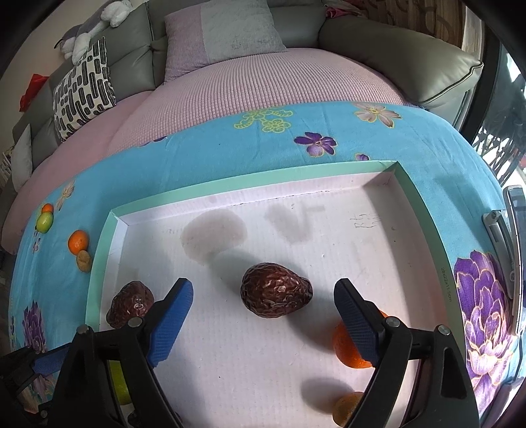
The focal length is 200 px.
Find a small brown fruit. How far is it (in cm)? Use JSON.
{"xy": [273, 291], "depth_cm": 11.4}
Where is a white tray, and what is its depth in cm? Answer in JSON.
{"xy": [236, 367], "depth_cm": 11.4}
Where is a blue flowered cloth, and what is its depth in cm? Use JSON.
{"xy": [400, 131], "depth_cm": 20.9}
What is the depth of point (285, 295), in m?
0.113
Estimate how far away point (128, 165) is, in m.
0.259
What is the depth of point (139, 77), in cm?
57.8
